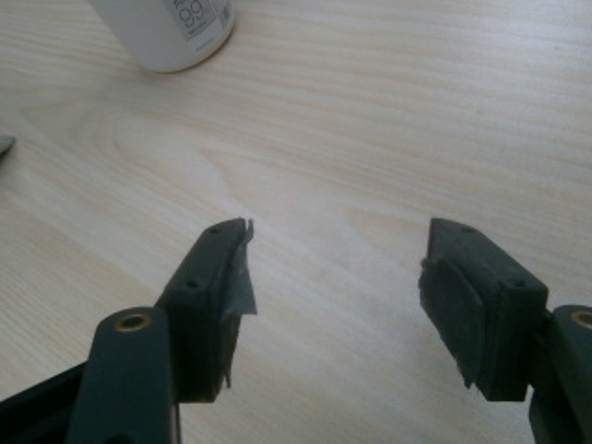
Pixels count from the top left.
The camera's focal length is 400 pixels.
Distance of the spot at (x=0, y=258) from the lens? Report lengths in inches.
Around 8.2 inches.
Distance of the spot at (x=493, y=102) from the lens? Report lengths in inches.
Around 6.7 inches.
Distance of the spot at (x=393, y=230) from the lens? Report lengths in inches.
Around 6.1 inches.
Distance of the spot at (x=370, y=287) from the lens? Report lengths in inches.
Around 5.8 inches.
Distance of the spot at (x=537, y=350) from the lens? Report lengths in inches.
Around 2.7 inches.
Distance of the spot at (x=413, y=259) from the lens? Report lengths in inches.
Around 5.8 inches.
